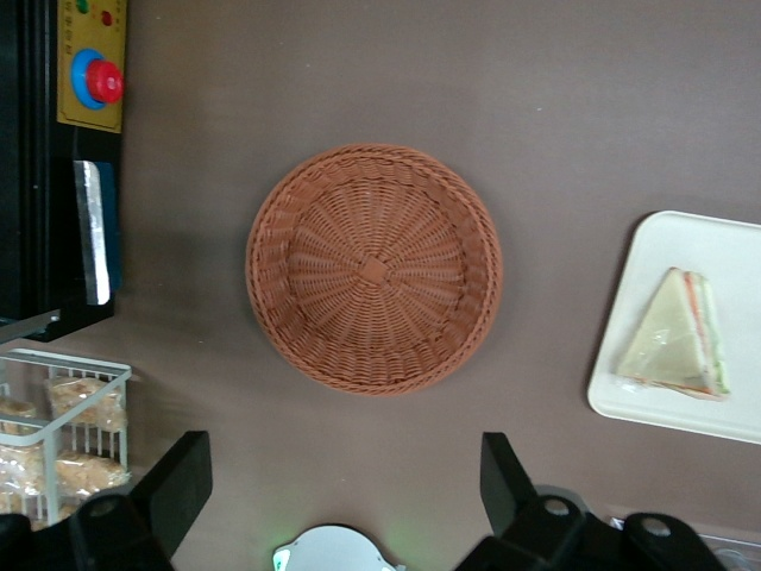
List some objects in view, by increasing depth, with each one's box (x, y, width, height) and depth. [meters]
1. black machine: [0, 0, 126, 343]; 0.457 m
2. white rectangular tray: [587, 211, 174, 233]; 0.534 m
3. wrapped triangle sandwich: [616, 268, 113, 132]; 0.546 m
4. round brown wicker basket: [246, 144, 256, 251]; 0.566 m
5. plastic wrapped bread: [49, 377, 78, 55]; 0.624 m
6. plastic wrapped bread: [56, 451, 74, 46]; 0.649 m
7. white wire basket: [0, 349, 132, 179]; 0.668 m

